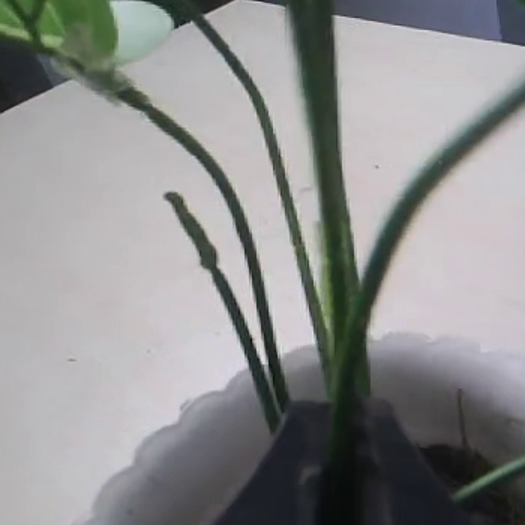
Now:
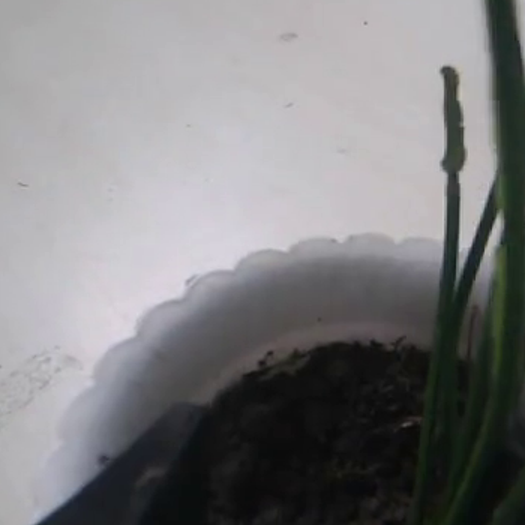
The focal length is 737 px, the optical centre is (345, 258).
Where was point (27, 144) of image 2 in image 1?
[73, 324]
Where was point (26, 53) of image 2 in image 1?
[73, 246]
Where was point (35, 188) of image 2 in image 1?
[79, 361]
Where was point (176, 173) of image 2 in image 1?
[205, 326]
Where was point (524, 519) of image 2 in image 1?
on the gripper
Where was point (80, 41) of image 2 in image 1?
[119, 227]
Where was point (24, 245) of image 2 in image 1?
[69, 415]
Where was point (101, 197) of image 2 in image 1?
[138, 359]
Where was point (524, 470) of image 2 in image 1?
on the gripper
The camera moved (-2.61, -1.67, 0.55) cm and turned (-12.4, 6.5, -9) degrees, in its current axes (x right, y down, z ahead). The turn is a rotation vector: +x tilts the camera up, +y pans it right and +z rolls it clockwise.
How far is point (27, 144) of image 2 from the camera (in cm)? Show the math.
In image 1: (73, 324)
Lens distortion: small
Corrected for the turn = (73, 324) rotated by (12.4, -6.5, 9) degrees = (-25, 110)
Shift in x = -25 - 27 = -52 px
Pixels from centre = -25 - 345 = -370 px
Depth = (focal length * move right - pixels from centre * move ahead) / shift = (737 * (-2.61) - (-370) * 0.55) / (-52) = (-1923.57 - (-203.5)) / (-52) = -1720.07 / (-52) = 33.1 cm
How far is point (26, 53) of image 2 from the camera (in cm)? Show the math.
In image 1: (73, 246)
Lens distortion: small
Corrected for the turn = (73, 246) rotated by (12.4, -6.5, 9) degrees = (-19, 25)
Shift in x = -19 - 26 = -45 px
Pixels from centre = -19 - 345 = -364 px
Depth = (focal length * move right - pixels from centre * move ahead) / shift = (737 * (-2.61) - (-364) * 0.55) / (-45) = (-1923.57 - (-200.2)) / (-45) = -1723.37 / (-45) = 38.3 cm
